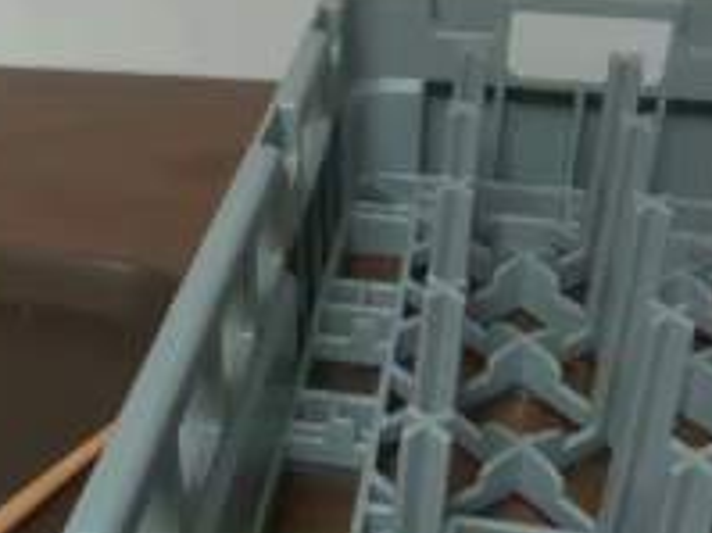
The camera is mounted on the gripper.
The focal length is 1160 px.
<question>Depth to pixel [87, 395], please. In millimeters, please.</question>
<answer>Approximately 372mm.</answer>
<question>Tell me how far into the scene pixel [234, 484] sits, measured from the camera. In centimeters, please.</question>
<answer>Roughly 28.1cm from the viewpoint.</answer>
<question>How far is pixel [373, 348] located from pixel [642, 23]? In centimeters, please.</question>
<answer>That's roughly 17.5cm.</answer>
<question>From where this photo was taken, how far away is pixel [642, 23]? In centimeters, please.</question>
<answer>I'd estimate 46.1cm.</answer>
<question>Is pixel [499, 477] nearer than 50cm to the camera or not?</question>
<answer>yes</answer>
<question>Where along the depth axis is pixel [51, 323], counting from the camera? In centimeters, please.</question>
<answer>Pixel [51, 323] sits about 40.5cm away.</answer>
